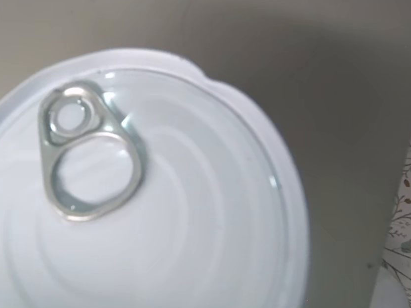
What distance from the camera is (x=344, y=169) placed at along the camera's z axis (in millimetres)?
140

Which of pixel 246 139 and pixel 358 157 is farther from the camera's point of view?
pixel 358 157

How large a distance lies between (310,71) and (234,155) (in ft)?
0.287

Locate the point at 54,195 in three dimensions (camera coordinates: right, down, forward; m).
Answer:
(-0.037, 0.010, 0.076)

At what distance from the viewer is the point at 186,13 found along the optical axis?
16.3cm

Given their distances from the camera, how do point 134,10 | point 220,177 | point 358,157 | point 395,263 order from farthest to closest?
point 395,263 > point 134,10 > point 358,157 > point 220,177

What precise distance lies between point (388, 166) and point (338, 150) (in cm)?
1.7

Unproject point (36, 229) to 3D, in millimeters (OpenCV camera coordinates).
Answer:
(-41, 17, 74)

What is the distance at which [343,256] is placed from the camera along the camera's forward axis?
0.128m

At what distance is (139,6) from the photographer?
164mm

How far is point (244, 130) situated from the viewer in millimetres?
83

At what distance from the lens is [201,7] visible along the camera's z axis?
16.5 cm

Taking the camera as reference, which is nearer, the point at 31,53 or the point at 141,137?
the point at 141,137

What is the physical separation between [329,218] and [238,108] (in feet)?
0.221

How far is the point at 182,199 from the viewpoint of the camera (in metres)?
0.078

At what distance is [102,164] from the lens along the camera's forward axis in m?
0.081

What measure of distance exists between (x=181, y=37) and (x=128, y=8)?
31mm

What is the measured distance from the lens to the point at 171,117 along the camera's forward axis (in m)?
0.086

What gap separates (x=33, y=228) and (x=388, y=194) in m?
0.123

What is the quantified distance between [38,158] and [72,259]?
2.7 cm

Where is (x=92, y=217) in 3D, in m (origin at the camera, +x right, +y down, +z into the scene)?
(-0.027, 0.014, 0.074)

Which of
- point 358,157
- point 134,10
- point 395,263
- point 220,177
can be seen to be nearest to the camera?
point 220,177
